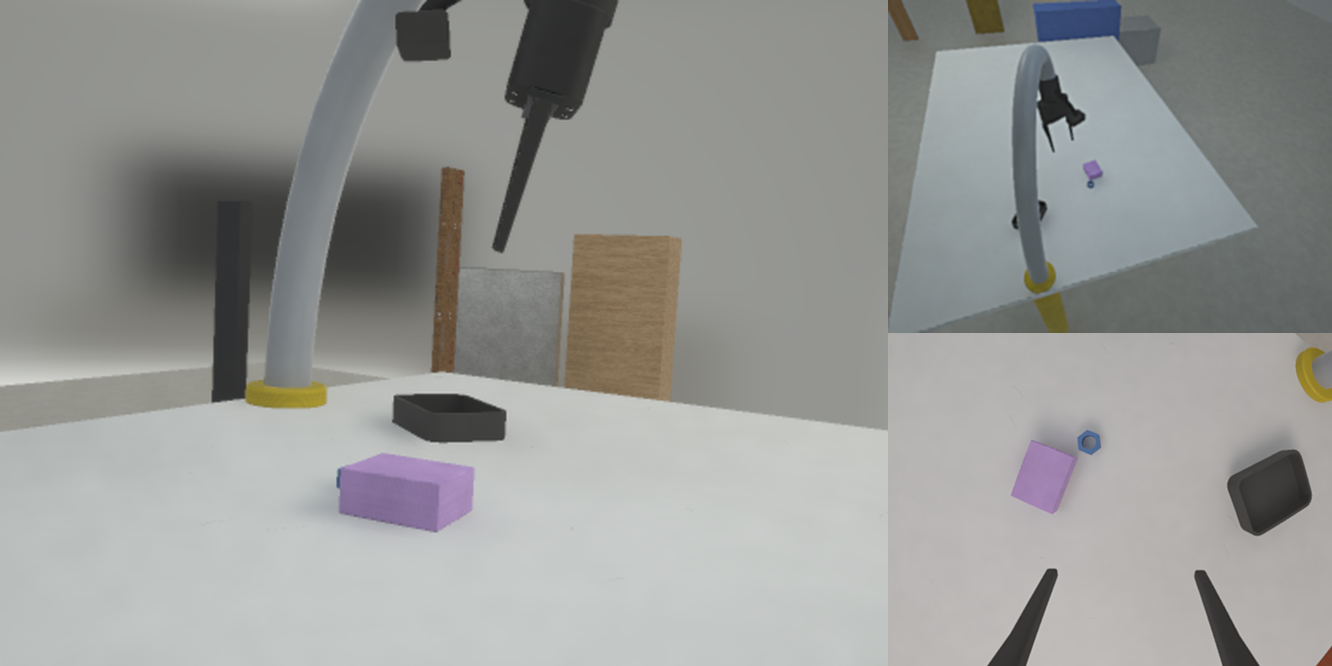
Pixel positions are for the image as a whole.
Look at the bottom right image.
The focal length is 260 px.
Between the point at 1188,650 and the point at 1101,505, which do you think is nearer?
the point at 1101,505

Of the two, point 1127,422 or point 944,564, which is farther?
point 944,564

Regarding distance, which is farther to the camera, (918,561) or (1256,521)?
(918,561)

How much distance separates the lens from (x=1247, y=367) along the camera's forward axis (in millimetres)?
285

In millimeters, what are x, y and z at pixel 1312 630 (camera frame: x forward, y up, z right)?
(333, -253, 377)

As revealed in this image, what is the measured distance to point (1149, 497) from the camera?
0.31 meters

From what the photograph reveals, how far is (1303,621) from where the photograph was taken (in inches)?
12.99

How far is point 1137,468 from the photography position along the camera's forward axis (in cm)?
30.7

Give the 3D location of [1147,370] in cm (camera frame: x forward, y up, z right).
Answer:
(29.2, 16.2, 4.6)

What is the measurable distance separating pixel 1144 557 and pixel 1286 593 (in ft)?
0.82

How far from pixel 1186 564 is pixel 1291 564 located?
0.18 m

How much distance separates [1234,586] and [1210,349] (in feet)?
1.09

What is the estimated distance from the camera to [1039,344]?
0.954ft

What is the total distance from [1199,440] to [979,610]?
0.40 m

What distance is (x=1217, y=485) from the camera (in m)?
0.31

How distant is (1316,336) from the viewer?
84.4cm

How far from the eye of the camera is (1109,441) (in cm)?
30.5
